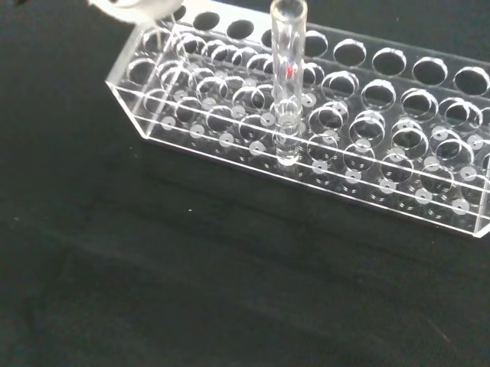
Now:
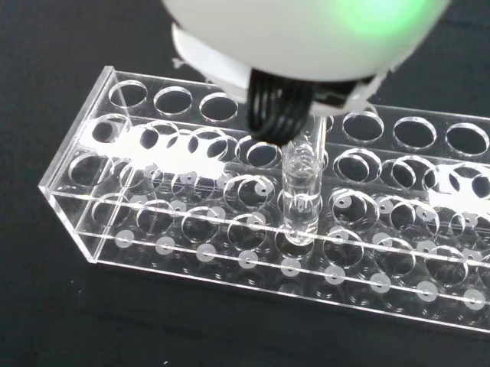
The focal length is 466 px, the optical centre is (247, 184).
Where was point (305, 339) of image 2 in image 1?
[289, 210]
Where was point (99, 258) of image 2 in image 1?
[150, 135]
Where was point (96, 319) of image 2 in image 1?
[145, 178]
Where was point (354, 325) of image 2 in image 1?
[326, 205]
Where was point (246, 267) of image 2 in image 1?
[255, 154]
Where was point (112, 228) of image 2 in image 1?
[159, 115]
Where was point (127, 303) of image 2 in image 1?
[167, 170]
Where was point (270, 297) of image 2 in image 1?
[269, 178]
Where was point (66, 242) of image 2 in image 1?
[128, 121]
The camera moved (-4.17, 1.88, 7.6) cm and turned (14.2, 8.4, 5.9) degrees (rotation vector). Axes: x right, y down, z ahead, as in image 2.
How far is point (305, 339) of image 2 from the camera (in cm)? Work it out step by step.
Match in image 1: (289, 210)
Lens distortion: small
With the camera's turn undone = (289, 210) rotated by (-14.2, -8.4, -5.9) degrees = (229, 329)
Disparity in x = 229 - 305 = -76 px
Pixels from centre = 229 - 247 = -18 px
Depth = (focal length * move right - pixels from centre * move ahead) / disparity = (466 * (-4.17) - (-18) * 7.6) / (-76) = (-1943.22 - (-136.8)) / (-76) = -1806.42 / (-76) = 23.8 cm
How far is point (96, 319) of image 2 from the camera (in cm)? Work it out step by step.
Match in image 1: (145, 178)
Lens distortion: small
With the camera's turn undone = (145, 178) rotated by (-14.2, -8.4, -5.9) degrees = (72, 313)
Disparity in x = 72 - 96 = -24 px
Pixels from centre = 72 - 247 = -175 px
Depth = (focal length * move right - pixels from centre * move ahead) / disparity = (466 * (-4.17) - (-175) * 7.6) / (-24) = (-1943.22 - (-1330)) / (-24) = -613.22 / (-24) = 25.6 cm
